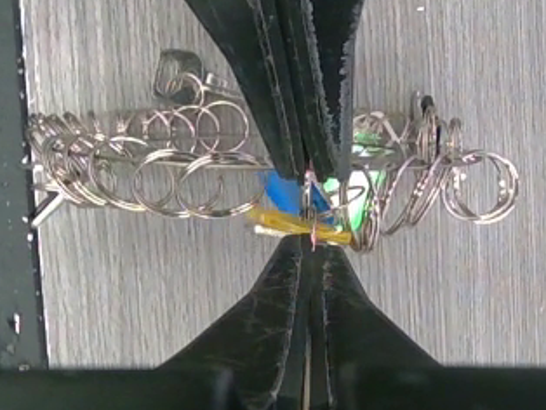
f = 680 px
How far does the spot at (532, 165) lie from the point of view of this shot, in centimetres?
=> That's 32 centimetres.
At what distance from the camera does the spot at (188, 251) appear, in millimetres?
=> Maybe 298 millimetres.
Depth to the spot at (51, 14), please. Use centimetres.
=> Its depth is about 28 centimetres.
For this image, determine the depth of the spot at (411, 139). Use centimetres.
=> Approximately 30 centimetres.
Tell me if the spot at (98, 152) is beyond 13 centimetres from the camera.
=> Yes
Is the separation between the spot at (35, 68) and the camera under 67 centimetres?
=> Yes
